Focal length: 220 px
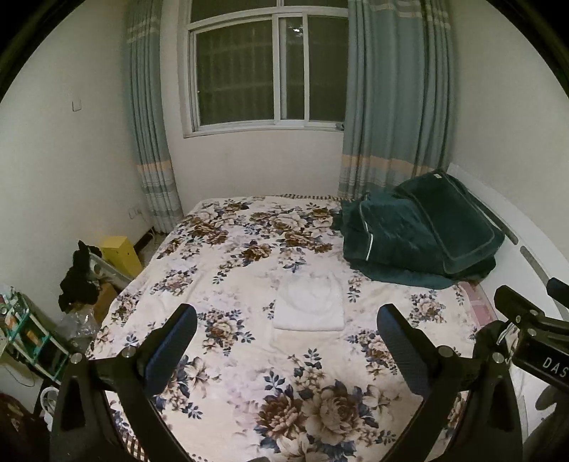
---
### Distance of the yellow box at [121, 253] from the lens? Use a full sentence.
The distance from the camera to the yellow box at [121, 253] is 1381 mm.

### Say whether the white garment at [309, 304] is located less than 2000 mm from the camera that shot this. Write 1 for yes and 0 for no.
1

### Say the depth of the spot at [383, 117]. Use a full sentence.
The camera is separated from the spot at [383, 117] by 1285 mm.

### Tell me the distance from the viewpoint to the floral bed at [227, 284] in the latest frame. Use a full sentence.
The image puts the floral bed at [227, 284] in the latest frame at a depth of 871 mm.

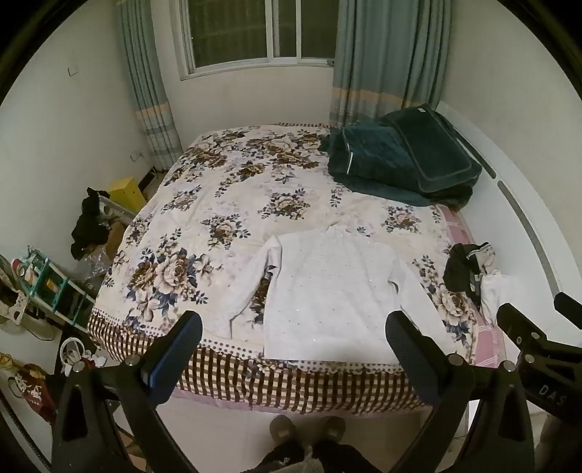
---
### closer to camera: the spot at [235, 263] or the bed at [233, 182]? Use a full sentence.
Depth-wise, of the spot at [235, 263] and the bed at [233, 182], the nearer is the spot at [235, 263].

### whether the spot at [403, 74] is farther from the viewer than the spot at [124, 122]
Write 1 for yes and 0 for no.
0

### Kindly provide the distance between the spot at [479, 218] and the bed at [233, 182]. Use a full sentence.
The actual distance between the spot at [479, 218] and the bed at [233, 182] is close to 1393 mm.

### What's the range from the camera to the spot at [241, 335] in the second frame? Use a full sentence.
Seen from the camera, the spot at [241, 335] in the second frame lies at a depth of 646 mm.

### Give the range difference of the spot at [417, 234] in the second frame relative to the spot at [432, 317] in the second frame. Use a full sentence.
The spot at [417, 234] in the second frame is farther from the camera than the spot at [432, 317] in the second frame by 247 mm.

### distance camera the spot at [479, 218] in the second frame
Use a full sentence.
Measured from the camera, the spot at [479, 218] in the second frame is 937 mm away.

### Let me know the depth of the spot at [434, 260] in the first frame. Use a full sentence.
The spot at [434, 260] in the first frame is at a depth of 818 mm.

